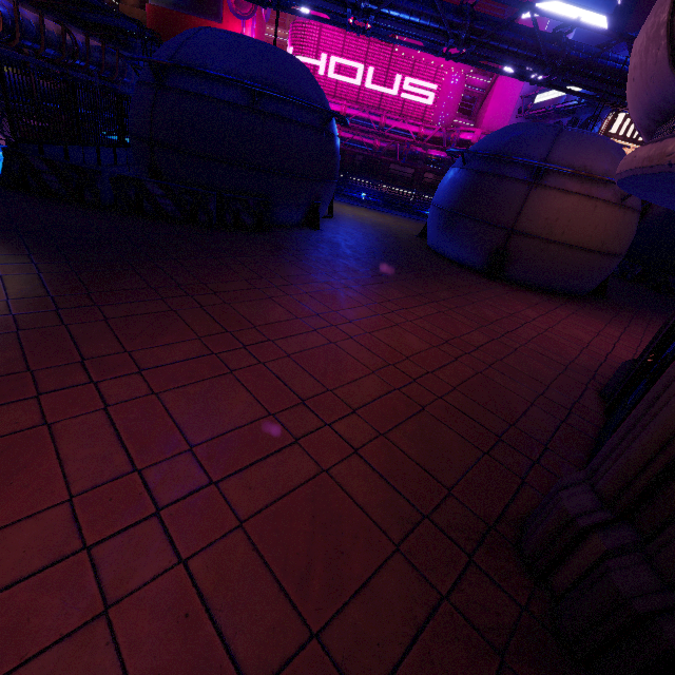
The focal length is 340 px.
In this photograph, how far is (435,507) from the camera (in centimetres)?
311

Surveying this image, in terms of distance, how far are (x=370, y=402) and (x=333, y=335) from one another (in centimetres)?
166

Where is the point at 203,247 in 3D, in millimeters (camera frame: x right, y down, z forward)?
(-3216, -2156, 8070)

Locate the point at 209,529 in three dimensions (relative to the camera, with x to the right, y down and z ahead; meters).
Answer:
(-0.95, 1.43, 2.50)

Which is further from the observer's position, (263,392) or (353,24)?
(353,24)

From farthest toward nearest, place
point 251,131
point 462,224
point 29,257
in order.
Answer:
1. point 462,224
2. point 251,131
3. point 29,257

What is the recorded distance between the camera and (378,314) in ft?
22.4

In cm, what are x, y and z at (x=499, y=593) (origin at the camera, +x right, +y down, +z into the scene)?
(123, 195, 257)

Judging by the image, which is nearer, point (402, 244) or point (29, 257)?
point (29, 257)

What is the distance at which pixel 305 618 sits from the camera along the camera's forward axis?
2164 millimetres

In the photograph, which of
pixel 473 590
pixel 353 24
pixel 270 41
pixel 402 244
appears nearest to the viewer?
pixel 473 590

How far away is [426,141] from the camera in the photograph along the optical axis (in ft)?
138

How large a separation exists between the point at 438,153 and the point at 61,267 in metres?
38.9

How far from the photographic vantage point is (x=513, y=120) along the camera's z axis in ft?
127

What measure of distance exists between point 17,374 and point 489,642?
15.4 feet

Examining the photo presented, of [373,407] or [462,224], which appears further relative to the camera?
[462,224]

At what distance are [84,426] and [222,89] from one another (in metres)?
10.3

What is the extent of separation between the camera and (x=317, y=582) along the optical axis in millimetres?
2359

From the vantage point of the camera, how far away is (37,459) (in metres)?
2.68

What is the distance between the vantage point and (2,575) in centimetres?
202

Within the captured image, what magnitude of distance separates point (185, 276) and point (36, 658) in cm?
555

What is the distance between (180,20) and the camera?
149ft

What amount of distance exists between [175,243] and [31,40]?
19586mm
